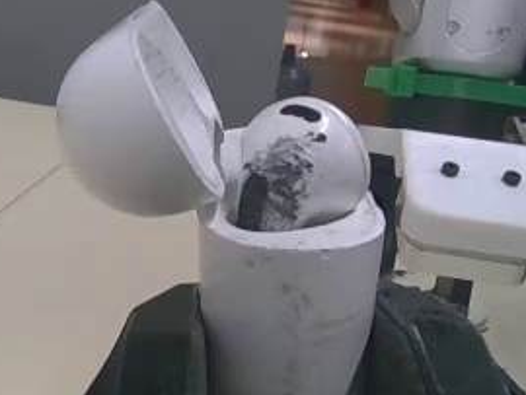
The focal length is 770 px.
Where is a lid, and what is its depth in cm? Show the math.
Pixel: (139, 109)
Edge pixels: (95, 42), (181, 213)
Size in the image = sqrt((181 - 95)**2 + (213 - 42)**2) = 191 px
Actual size ~ 1.9 cm
Depth = focal length * actual size / size in the image = 770 * 1.9 / 191 = 7.7 cm
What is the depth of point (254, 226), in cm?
7.9
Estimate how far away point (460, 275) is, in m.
0.234
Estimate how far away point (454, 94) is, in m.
0.267
